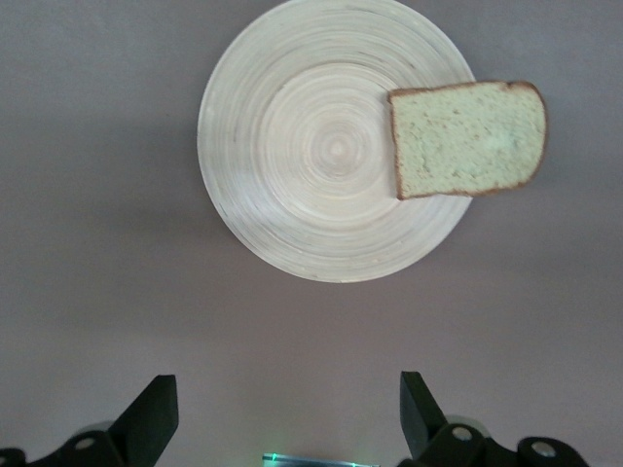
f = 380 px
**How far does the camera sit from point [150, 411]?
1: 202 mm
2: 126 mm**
2

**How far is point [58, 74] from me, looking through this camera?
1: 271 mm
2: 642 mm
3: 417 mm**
3

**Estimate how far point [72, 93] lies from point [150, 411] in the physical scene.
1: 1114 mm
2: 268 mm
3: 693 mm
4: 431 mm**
4

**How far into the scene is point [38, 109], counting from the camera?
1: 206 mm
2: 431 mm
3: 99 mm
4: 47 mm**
2

